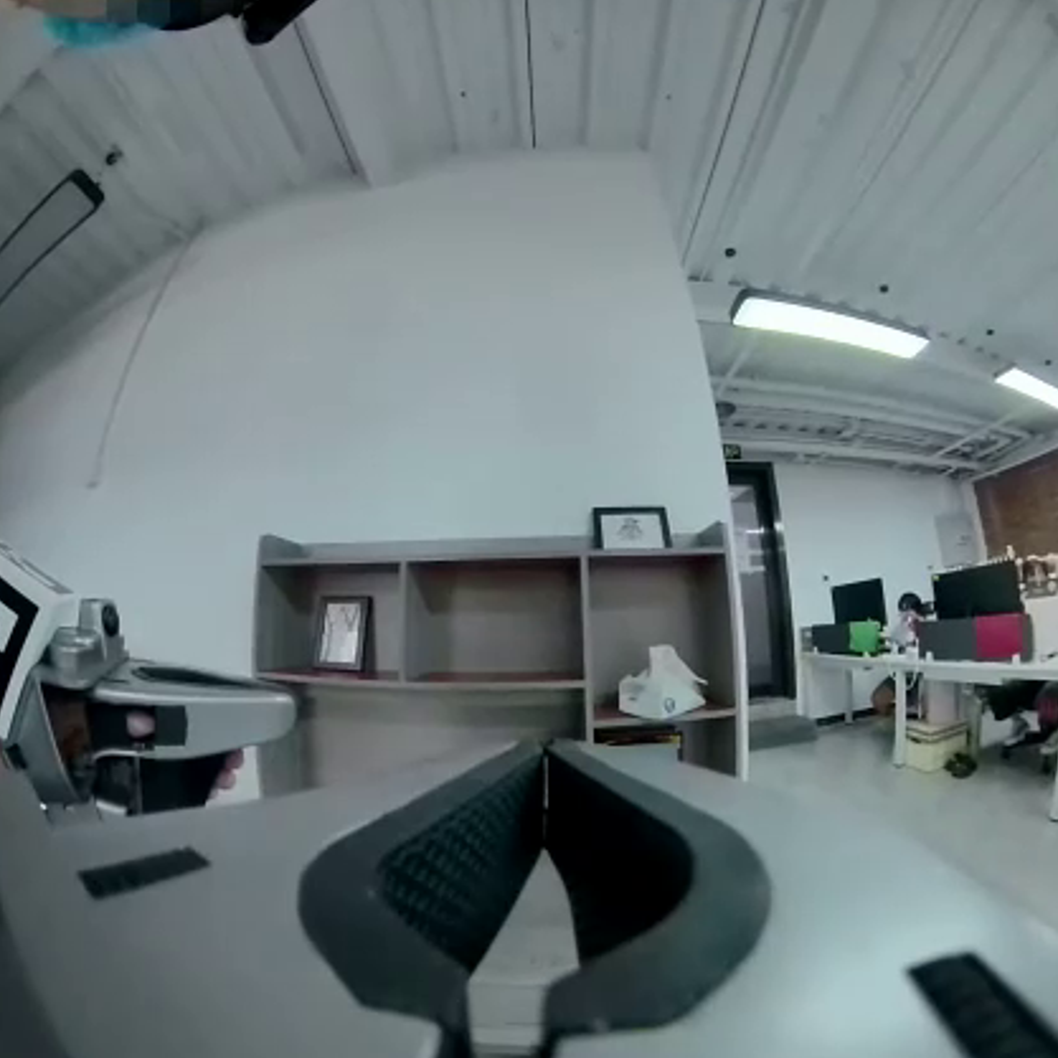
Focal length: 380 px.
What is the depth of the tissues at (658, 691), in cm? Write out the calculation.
Real size ≈ 11.6 cm
Edge pixels: (632, 714), (686, 668)
Size in pixels = sqrt((686 - 632)^2 + (714 - 668)^2) = 71 px
Depth = focal length * real size / size in pixels = 380 * 11.6 / 71 = 62.1 cm
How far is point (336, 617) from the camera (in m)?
0.725
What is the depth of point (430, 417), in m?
0.819
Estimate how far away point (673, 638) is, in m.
0.730
